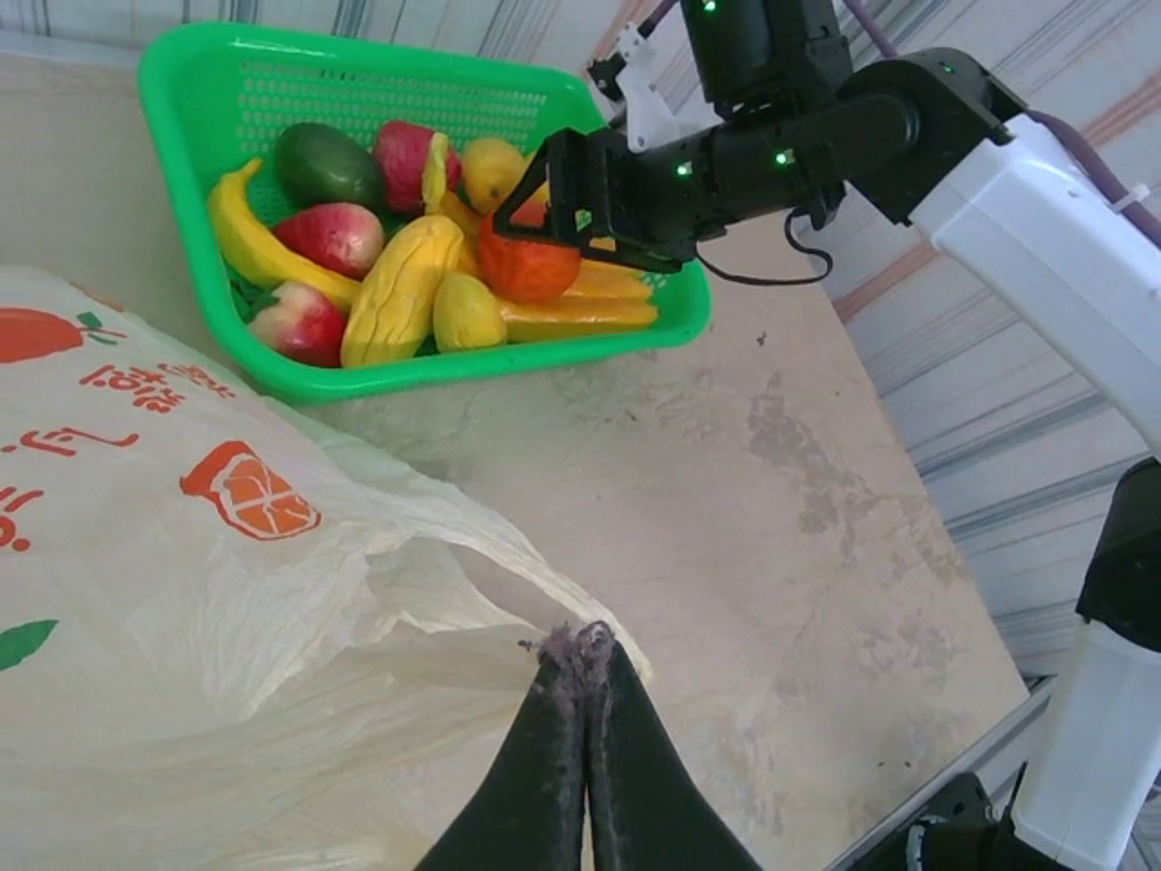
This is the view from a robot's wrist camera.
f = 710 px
Operator: Judging by the image, how wide do you think the dark green fruit is? Report lengths in centimeters. Return JSON.
Robot: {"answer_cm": 7.2}
Operator: Work out how far the green basket is from the camera's viewpoint. Report lengths in centimeters. Return JSON.
Robot: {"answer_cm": 45.8}
Operator: The plastic bag vs the dark green fruit, which is nearer the lens? Return JSON.
Robot: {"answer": "plastic bag"}
